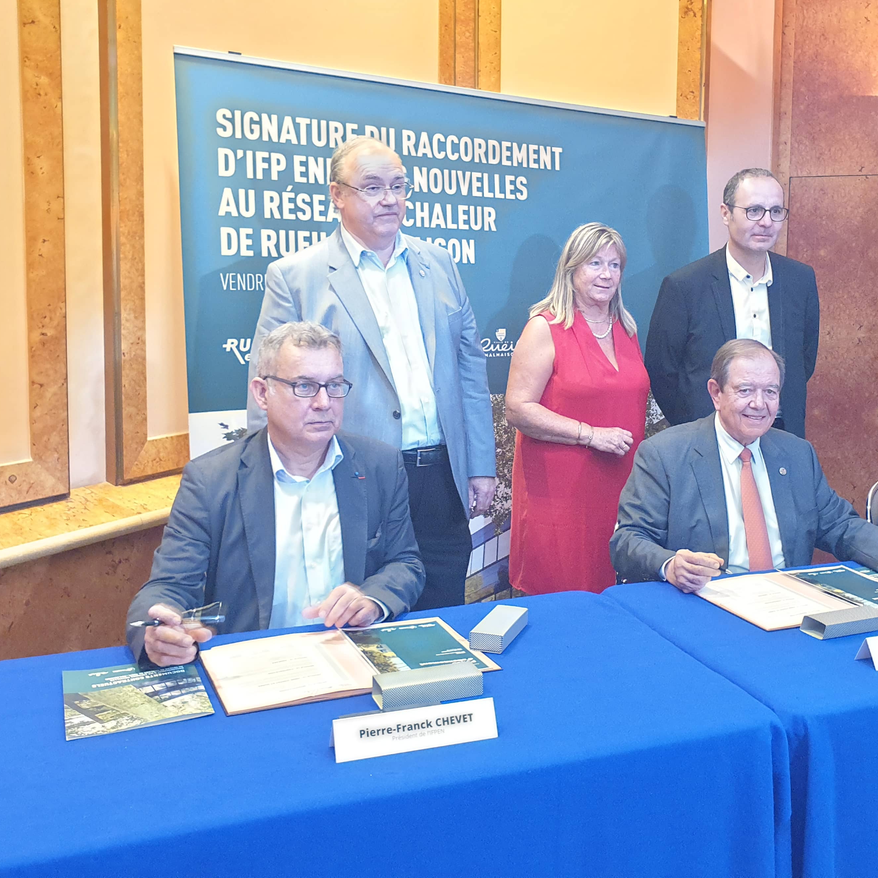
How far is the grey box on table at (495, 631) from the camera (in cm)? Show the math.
Opposite edges: (478, 650), (521, 607)
Physical size ≈ 10.6 cm
Size in pixels = sqrt((521 - 478)^2 + (650 - 607)^2) = 61 px
Focal length ≈ 1000 px
Distance = focal length * physical size / size in pixels = 1000 * 10.6 / 61 = 173.8 cm
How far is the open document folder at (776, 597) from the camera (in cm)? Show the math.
Opposite edges: (698, 592), (855, 607)
Physical size ≈ 31.7 cm
Size in pixels = sqrt((855 - 698)^2 + (607 - 592)^2) = 158 px
Distance = focal length * physical size / size in pixels = 1000 * 31.7 / 158 = 200.6 cm
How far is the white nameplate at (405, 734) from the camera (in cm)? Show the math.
Opposite edges: (332, 740), (495, 714)
Physical size ≈ 22.7 cm
Size in pixels = sqrt((495 - 332)^2 + (740 - 714)^2) = 165 px
Distance = focal length * physical size / size in pixels = 1000 * 22.7 / 165 = 137.6 cm
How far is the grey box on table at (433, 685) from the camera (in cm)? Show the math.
Opposite edges: (372, 694), (482, 676)
Physical size ≈ 16.4 cm
Size in pixels = sqrt((482 - 372)^2 + (694 - 676)^2) = 111 px
Distance = focal length * physical size / size in pixels = 1000 * 16.4 / 111 = 147.7 cm
